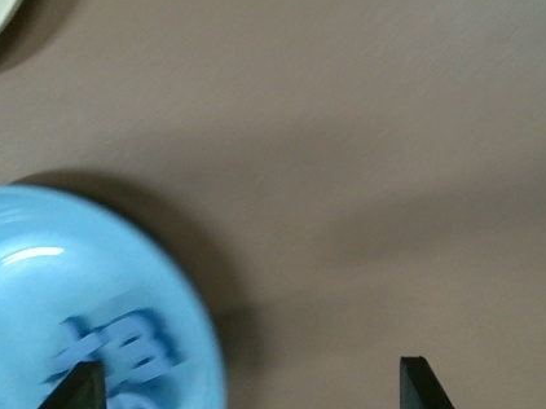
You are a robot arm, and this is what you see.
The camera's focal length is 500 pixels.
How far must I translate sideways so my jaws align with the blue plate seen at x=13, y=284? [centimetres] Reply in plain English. Lining my fingers up with the blue plate seen at x=13, y=284 takes a sideways move of 13.9 cm left.
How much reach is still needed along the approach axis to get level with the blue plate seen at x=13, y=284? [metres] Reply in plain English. Along the gripper's pointing direction, the blue plate seen at x=13, y=284 lies ahead of the fingertips by 0.111 m.
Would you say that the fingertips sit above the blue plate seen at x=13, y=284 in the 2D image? No.
